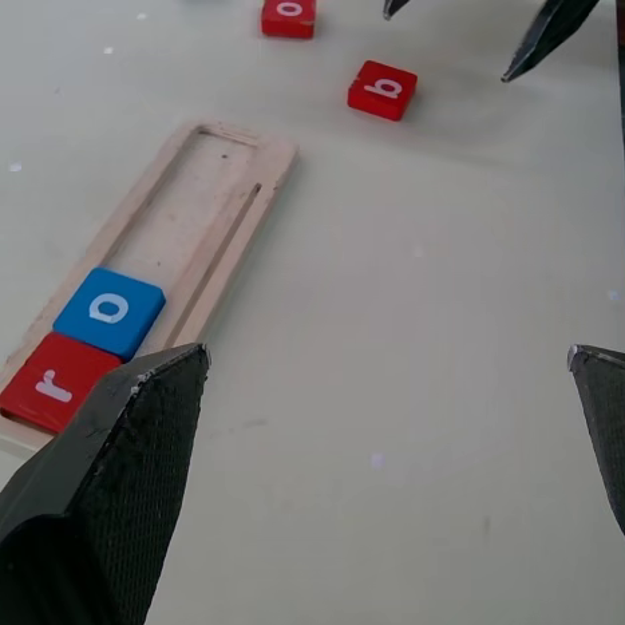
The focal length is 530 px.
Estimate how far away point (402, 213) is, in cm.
24.1
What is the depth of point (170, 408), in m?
0.082
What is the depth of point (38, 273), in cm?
20.7
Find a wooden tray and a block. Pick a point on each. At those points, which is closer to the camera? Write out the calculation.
Wooden tray: pixel (177, 234), depth ≈ 22.3 cm
Block: pixel (111, 311), depth ≈ 19.2 cm
Comparison: 19.2 < 22.3
Answer: block
